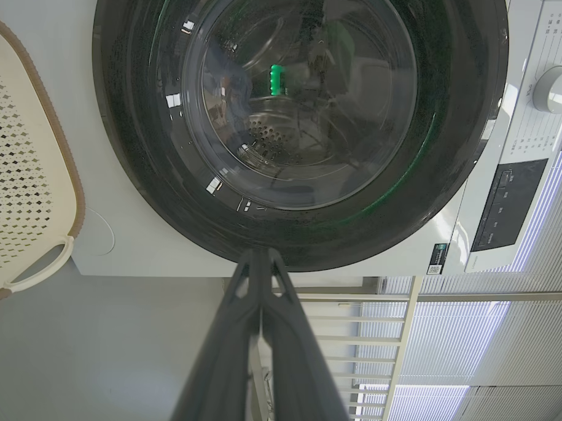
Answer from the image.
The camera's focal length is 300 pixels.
Seen from the camera, the round knob at (x=558, y=89) lies at a depth of 0.331 metres.
Straight-line distance, the round knob at (x=558, y=89) to the spot at (x=470, y=59): 0.122 metres.
From the camera's viewpoint, the closer of the spot at (x=307, y=194) and the spot at (x=470, y=59) is the spot at (x=470, y=59).
